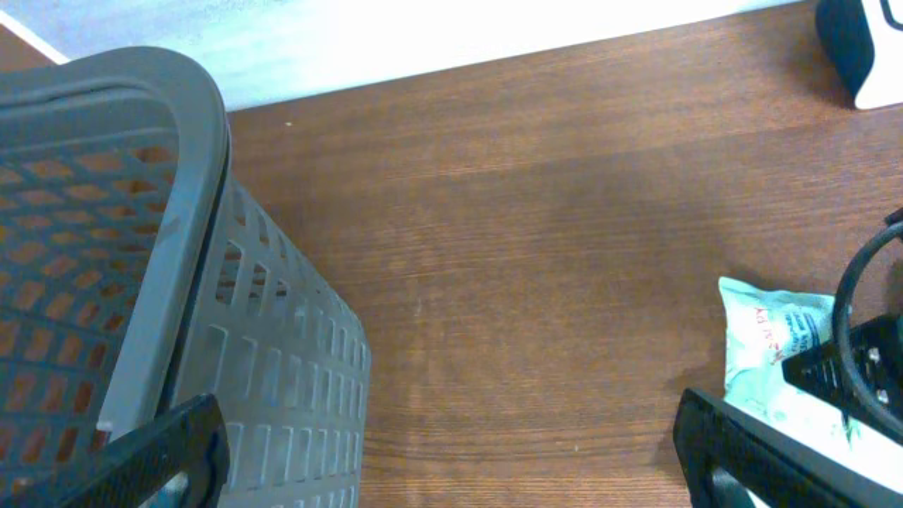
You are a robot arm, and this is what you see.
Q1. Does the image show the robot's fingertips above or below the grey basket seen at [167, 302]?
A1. Below.

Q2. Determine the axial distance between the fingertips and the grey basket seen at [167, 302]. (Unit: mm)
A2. 47 mm.

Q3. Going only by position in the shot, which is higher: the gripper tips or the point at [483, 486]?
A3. The gripper tips.

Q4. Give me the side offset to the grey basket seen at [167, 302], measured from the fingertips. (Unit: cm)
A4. Left: 8.6 cm.

